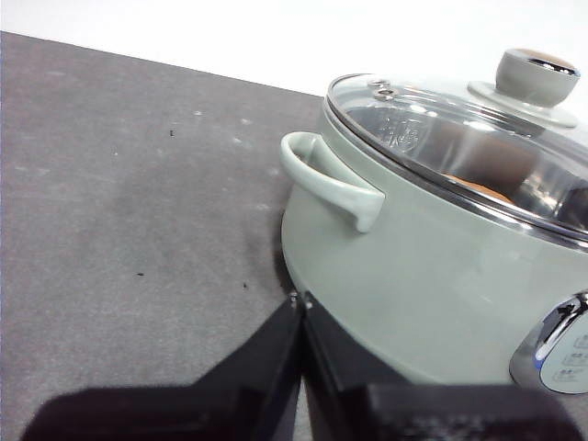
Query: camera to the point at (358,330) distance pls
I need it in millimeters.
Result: 253 millimeters.
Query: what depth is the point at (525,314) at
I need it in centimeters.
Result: 21.1 centimeters.
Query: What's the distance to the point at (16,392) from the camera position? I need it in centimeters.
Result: 21.2 centimeters.
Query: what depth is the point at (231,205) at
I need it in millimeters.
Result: 399 millimeters.
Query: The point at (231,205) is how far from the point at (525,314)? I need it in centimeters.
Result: 26.8 centimeters.
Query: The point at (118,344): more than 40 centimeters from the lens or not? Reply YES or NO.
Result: NO.
